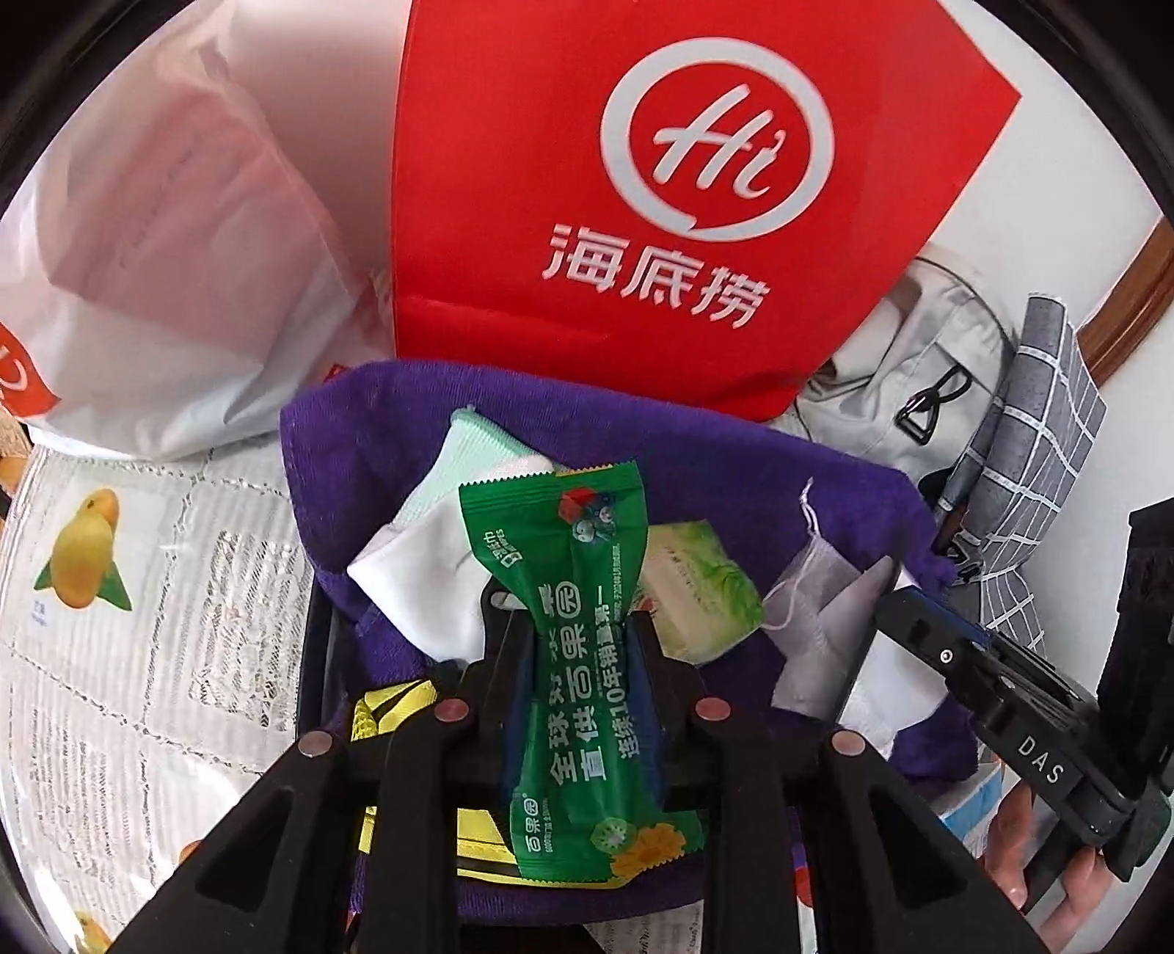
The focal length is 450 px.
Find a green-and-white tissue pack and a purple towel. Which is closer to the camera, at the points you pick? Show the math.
Green-and-white tissue pack: at (698, 580), depth ≈ 16.4 cm
Purple towel: at (734, 470), depth ≈ 22.8 cm
Compare the depths: 16.4 < 22.8
Closer: green-and-white tissue pack
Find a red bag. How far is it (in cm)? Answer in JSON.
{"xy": [661, 184], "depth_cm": 12.9}
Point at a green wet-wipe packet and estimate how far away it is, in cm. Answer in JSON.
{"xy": [580, 661], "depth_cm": 11.1}
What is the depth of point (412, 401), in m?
0.174
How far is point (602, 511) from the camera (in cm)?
12.8
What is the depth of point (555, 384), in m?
0.193
